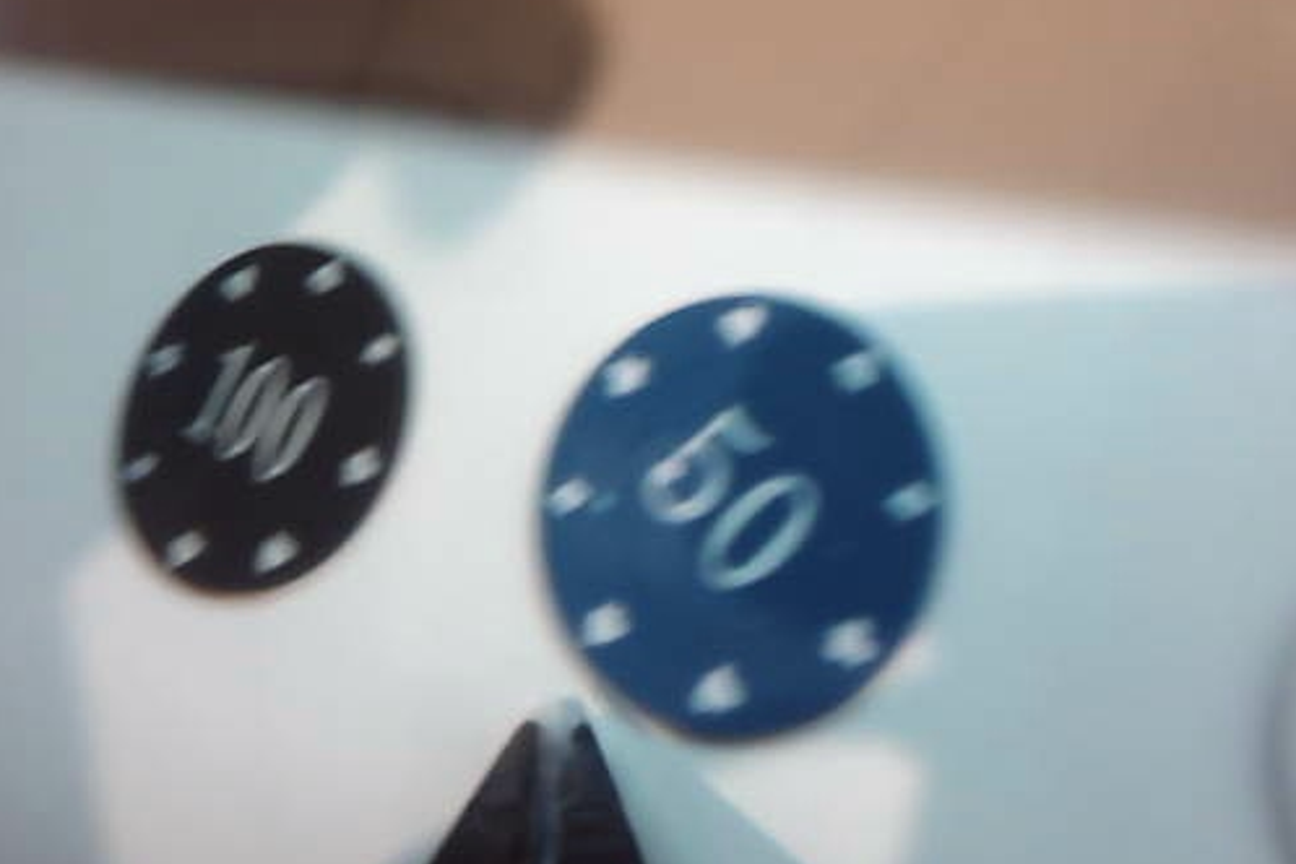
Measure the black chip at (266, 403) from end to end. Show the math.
Physical size ~ 3.8 cm
Endpoints: (221, 589), (306, 246)
Apparent size = sqrt((306 - 221)**2 + (589 - 246)**2) = 353 px
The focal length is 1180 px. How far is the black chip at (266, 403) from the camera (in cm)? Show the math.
Distance from the camera = focal length * physical size / apparent size = 1180 * 3.8 / 353 = 12.7 cm
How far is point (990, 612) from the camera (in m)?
0.10
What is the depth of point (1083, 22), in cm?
10.7
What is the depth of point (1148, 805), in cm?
8.8
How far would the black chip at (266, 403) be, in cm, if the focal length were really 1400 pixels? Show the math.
Distance from the camera = focal length * physical size / apparent size = 1400 * 3.8 / 353 = 15.1 cm
